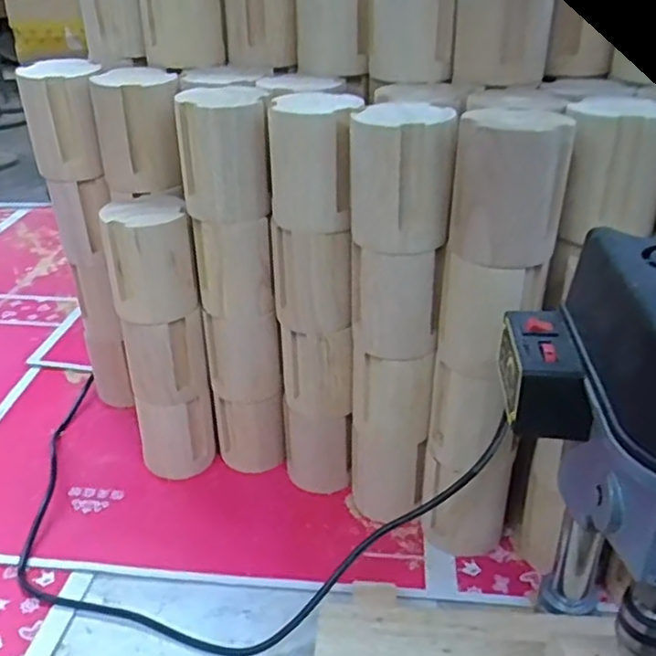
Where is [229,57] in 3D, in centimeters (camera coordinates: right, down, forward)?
(-9.9, -27.3, 67.2)

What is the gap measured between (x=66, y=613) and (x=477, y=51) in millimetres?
599

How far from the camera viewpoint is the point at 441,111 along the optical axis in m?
0.497

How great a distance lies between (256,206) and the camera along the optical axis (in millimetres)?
580

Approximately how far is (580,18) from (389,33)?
16.4cm

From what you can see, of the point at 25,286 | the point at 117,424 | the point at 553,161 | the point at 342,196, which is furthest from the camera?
the point at 25,286

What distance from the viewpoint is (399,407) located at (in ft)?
1.966

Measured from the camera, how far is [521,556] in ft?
2.046

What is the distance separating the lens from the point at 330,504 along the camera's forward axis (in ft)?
2.262

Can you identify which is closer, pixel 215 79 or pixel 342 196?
pixel 342 196

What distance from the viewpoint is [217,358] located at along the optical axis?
2.203 feet

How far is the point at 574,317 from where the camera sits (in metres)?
0.393

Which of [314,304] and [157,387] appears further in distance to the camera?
[157,387]

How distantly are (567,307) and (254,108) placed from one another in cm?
29.4

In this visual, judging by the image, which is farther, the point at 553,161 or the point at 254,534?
the point at 254,534

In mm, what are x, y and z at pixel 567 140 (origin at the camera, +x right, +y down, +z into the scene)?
(162, -127, 451)

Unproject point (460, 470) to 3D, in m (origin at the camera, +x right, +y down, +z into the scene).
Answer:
(0.116, 0.124, 0.580)

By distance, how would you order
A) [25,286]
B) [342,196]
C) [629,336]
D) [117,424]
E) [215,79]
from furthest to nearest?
[25,286] > [117,424] > [215,79] > [342,196] > [629,336]

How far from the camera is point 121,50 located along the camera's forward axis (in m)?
0.679

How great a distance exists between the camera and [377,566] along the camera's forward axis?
628 mm

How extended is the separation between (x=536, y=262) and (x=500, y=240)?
37 millimetres

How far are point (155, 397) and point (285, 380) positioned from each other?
5.18 inches

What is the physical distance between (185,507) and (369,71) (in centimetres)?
46.6
